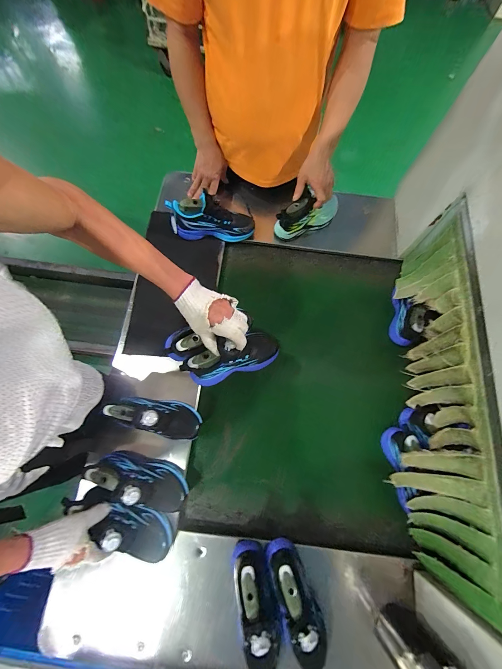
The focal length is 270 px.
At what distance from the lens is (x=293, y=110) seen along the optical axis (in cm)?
64.6

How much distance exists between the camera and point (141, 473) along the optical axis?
57.0cm

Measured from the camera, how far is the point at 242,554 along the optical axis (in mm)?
560

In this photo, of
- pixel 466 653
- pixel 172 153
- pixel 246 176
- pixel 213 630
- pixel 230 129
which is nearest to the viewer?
pixel 466 653

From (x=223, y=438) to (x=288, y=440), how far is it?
19.8cm

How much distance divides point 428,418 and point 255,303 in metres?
0.602

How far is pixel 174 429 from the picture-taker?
0.596 meters

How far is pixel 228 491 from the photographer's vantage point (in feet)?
2.134

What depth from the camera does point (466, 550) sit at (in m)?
0.482

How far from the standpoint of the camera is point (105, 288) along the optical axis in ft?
4.143

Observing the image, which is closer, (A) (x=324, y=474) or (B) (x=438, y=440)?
(B) (x=438, y=440)

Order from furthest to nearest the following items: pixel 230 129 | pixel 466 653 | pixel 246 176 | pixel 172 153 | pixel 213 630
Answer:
pixel 172 153 → pixel 246 176 → pixel 230 129 → pixel 213 630 → pixel 466 653

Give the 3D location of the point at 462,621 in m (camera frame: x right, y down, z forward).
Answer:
(0.361, 0.491, 0.454)

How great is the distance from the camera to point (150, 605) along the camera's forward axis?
0.690 m

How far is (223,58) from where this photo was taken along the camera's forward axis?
599 mm

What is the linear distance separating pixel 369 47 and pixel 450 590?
1.131 metres

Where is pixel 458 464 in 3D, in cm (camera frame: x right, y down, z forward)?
(40.2, 25.4, 51.7)

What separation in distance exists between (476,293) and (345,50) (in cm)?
62.7

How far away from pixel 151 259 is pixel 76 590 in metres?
0.943

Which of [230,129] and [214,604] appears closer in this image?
[214,604]

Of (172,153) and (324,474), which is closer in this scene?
(324,474)

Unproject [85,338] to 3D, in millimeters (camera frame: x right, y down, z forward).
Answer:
(-718, 16, 1155)

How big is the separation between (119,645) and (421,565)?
26.74 inches
